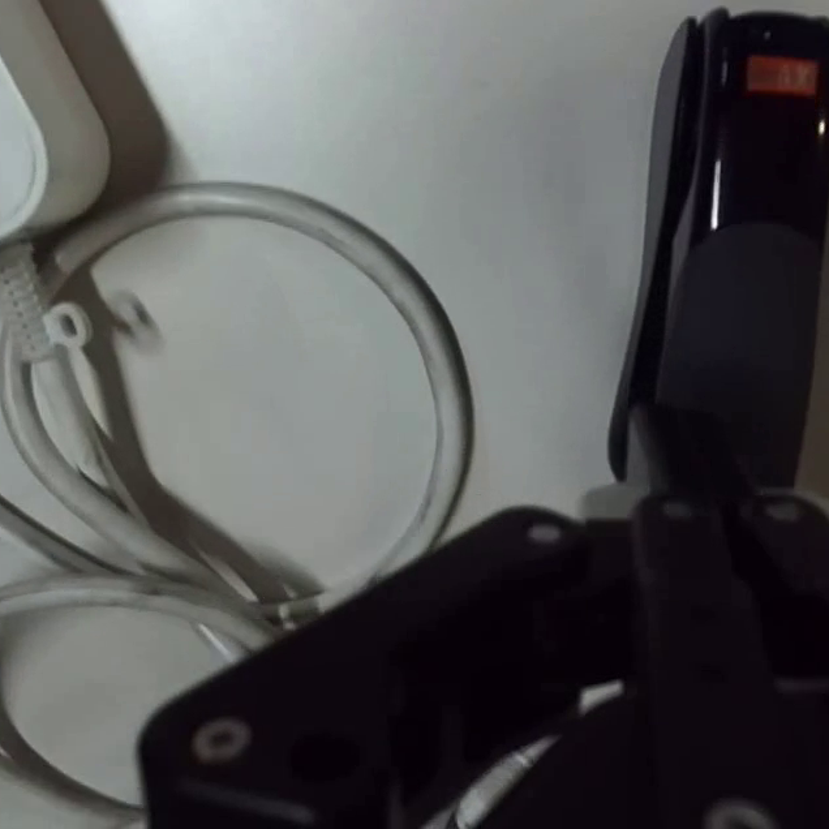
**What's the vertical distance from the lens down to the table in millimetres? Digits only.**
259

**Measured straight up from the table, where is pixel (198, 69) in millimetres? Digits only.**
0

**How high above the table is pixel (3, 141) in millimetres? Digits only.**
42

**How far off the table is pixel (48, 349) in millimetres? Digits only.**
22

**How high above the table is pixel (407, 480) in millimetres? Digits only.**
0

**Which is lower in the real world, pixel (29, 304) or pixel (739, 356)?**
pixel (29, 304)

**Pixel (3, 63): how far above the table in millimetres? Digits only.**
42

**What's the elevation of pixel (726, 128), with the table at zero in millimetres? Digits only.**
46

